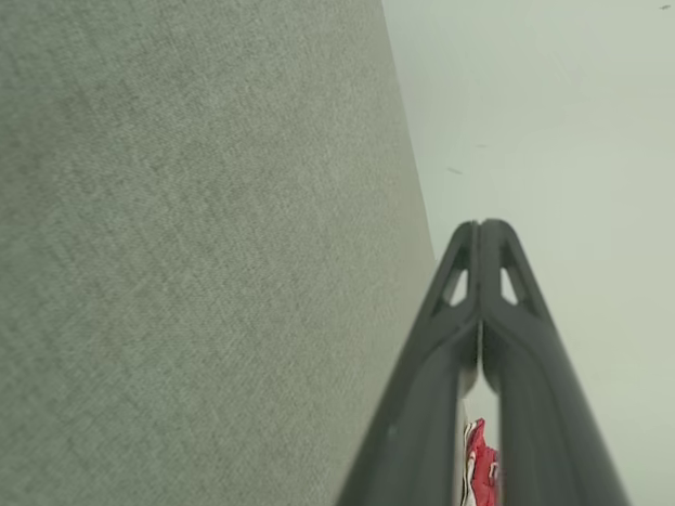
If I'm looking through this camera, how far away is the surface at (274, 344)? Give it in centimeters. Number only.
26.7
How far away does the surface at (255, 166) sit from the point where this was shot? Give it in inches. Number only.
10.1
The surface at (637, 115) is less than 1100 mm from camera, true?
Yes
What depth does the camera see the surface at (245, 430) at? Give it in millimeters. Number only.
246
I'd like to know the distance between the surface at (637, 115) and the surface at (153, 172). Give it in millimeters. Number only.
457
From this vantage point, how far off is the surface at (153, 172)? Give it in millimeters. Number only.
201
